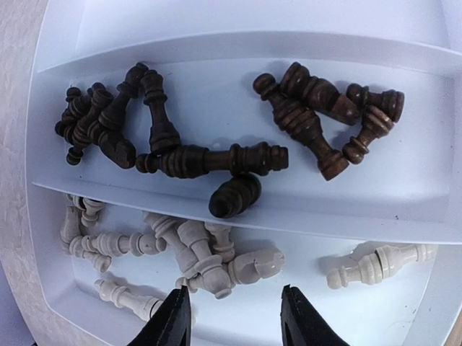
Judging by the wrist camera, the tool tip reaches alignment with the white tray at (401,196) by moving up.
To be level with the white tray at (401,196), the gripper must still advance 3.0 cm.
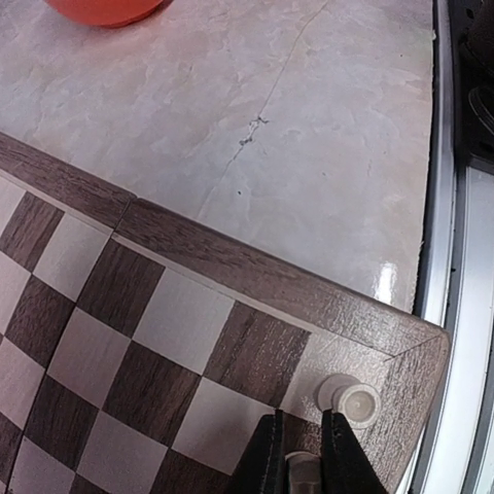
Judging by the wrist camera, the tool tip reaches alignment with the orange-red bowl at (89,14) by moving up.
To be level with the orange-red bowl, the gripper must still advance 16.3 cm.
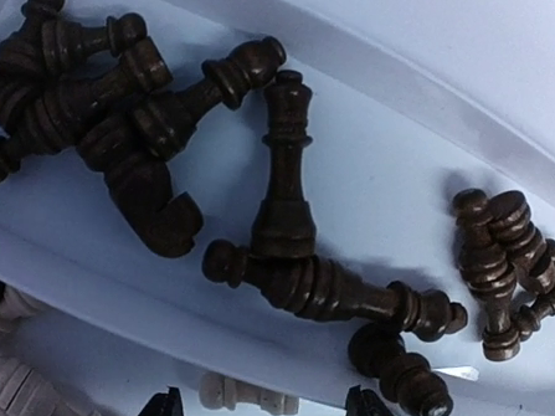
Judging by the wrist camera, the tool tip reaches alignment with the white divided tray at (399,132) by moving up.
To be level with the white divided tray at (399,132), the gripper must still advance 5.9 cm.
